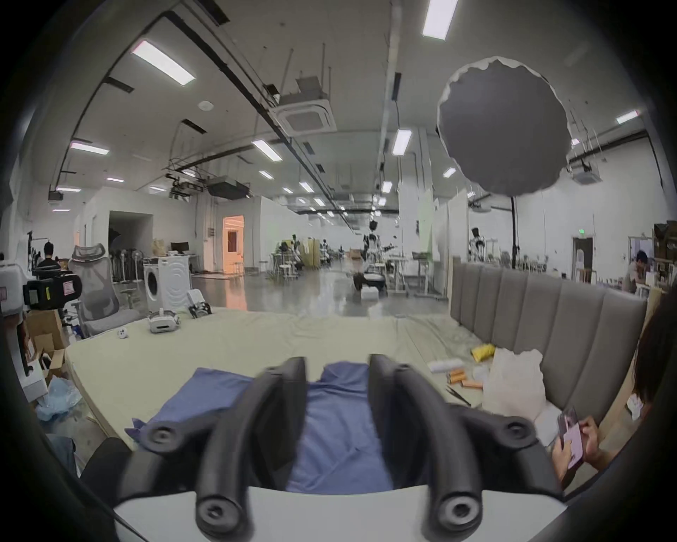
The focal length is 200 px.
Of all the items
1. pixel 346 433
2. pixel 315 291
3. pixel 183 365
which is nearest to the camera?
pixel 346 433

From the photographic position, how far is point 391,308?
3.117 metres

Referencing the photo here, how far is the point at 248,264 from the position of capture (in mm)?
7044

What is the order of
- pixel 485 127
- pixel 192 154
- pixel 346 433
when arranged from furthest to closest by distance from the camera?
pixel 192 154 → pixel 485 127 → pixel 346 433

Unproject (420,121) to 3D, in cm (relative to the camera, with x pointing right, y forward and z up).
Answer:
(259.5, 487.5, 478.8)

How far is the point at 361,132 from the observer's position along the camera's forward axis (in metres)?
5.848

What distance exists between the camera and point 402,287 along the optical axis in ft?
14.750

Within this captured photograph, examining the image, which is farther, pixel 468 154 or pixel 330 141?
pixel 330 141

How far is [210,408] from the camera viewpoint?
392mm

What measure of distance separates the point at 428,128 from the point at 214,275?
351.43 inches

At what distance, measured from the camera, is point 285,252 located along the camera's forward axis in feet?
21.992

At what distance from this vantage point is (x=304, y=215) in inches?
305.84

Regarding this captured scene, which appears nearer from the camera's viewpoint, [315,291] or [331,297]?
[331,297]

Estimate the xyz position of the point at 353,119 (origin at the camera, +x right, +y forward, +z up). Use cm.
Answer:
(48.0, 518.6, 481.9)

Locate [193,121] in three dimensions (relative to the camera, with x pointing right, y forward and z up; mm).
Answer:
(-4702, 4119, 4861)

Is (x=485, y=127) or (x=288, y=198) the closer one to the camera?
(x=485, y=127)

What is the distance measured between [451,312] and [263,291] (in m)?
4.058

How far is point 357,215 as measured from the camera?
7.573m

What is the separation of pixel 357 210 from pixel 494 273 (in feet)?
23.541

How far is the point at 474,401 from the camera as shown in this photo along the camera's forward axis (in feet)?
1.373

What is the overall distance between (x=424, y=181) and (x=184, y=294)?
6.779 m

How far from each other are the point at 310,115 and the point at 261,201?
4.629 m

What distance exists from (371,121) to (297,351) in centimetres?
690.3
